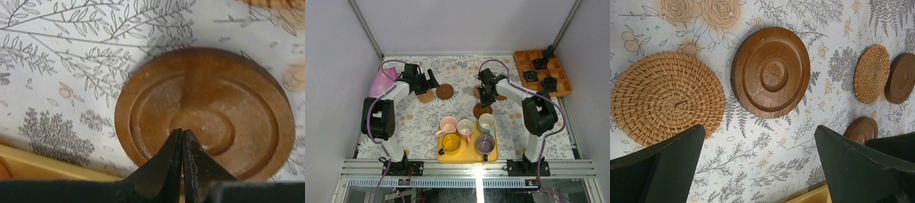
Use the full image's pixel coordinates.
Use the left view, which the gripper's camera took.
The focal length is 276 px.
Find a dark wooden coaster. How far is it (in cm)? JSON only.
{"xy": [230, 103], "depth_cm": 15.3}
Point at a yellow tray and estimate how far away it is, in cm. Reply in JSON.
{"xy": [27, 162], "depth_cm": 20.7}
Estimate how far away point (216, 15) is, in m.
0.136
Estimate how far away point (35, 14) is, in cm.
15.1
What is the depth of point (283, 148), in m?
0.162
